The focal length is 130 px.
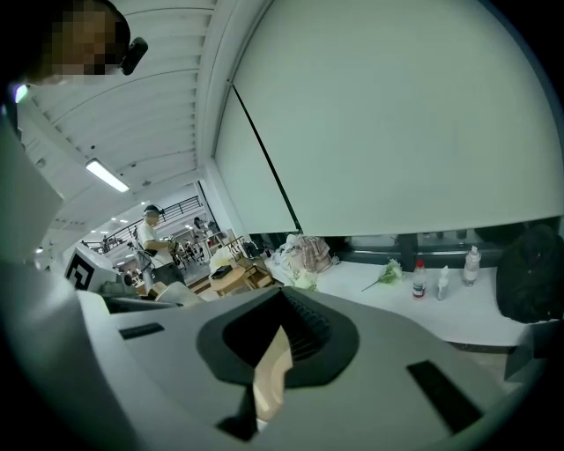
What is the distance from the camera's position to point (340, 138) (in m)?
0.620

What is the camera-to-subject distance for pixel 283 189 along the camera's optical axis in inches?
47.88

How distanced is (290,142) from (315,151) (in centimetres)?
23.3

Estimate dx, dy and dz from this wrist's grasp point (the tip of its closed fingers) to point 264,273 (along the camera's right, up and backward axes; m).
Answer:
(-0.292, -0.813, -2.039)

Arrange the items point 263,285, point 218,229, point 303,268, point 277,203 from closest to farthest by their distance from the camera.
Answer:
point 303,268
point 277,203
point 263,285
point 218,229

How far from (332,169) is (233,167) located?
1663 millimetres

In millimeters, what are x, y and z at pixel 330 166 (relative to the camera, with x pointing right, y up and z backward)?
(290, 339, -754)

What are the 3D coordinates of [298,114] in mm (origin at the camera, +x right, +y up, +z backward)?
(104, 709, -735)

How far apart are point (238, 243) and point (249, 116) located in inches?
61.80

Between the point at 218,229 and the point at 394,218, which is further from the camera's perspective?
the point at 218,229

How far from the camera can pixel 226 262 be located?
9.433 ft

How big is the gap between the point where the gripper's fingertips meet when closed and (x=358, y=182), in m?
0.746

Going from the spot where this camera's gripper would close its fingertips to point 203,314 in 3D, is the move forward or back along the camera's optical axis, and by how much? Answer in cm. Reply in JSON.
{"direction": "back", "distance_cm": 5.0}

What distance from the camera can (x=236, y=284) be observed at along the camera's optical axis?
1.536 m

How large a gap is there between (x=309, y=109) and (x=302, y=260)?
1.082 metres

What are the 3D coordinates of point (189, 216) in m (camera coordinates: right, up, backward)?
(-3.970, 0.255, -5.028)

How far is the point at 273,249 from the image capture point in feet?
6.864

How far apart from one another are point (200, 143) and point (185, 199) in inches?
156.13

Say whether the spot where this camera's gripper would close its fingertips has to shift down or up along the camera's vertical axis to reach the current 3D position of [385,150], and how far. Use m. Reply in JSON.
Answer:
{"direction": "up", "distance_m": 0.385}

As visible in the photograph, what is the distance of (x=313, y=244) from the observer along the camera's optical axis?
1083 millimetres

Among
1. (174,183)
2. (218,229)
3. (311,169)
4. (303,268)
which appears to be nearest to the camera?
(311,169)

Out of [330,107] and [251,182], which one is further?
[251,182]

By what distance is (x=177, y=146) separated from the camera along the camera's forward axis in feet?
6.585

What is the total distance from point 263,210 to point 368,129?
1.404m

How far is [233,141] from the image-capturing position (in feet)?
5.140

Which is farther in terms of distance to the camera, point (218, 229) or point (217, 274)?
point (218, 229)

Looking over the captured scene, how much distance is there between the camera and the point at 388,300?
0.547 metres
